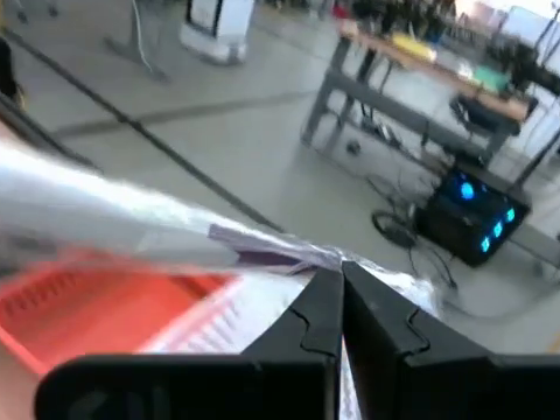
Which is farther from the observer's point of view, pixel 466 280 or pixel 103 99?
pixel 103 99

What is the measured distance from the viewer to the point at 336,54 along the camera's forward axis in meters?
2.479

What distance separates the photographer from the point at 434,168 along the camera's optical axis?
2481mm

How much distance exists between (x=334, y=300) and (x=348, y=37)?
244.5cm

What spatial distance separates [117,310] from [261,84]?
3369 mm

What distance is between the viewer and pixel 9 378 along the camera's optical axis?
26.0 cm

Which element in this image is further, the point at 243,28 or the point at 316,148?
the point at 243,28

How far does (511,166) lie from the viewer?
9.757 ft

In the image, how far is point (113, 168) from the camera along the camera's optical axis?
72.34 inches

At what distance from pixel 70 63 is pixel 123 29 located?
1049mm

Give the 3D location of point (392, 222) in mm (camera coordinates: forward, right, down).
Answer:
(2242, 681, 74)

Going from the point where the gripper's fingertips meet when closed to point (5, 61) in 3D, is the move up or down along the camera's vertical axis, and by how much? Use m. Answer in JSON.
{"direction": "up", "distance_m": 0.238}

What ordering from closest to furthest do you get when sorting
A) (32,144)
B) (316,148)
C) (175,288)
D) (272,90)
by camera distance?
(175,288) → (32,144) → (316,148) → (272,90)

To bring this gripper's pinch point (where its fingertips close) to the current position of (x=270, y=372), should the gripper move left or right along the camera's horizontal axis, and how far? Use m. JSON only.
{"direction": "left", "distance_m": 0.018}

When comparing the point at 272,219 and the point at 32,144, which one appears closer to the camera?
the point at 32,144

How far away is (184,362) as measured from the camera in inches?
1.39

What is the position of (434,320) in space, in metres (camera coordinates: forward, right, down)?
(0.068, 0.029, 0.020)

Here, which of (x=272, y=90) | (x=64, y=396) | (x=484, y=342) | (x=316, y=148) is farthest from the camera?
(x=272, y=90)

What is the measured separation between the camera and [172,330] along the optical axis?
0.754 feet

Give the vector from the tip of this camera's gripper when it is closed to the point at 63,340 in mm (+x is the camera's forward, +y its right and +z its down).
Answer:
(179, -177, 77)

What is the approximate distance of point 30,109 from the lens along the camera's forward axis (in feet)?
6.645

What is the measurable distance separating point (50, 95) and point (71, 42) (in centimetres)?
93.2

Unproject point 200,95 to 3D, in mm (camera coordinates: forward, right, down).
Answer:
(2838, -586, -851)

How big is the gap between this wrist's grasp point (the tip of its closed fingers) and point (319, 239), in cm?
180.7

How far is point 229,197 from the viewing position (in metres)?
1.937

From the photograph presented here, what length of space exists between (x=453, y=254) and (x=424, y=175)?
0.906 meters

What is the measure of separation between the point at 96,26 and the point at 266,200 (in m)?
2.474
